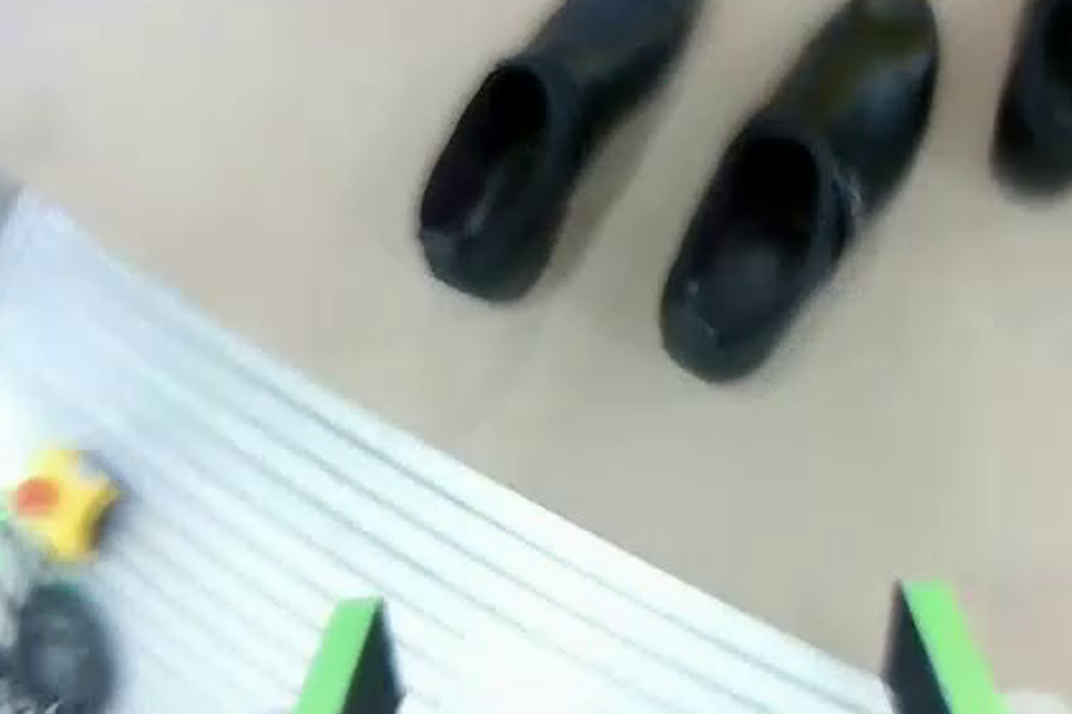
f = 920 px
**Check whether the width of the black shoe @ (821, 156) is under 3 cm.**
no

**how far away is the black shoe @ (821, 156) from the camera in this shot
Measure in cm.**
~44.4 cm

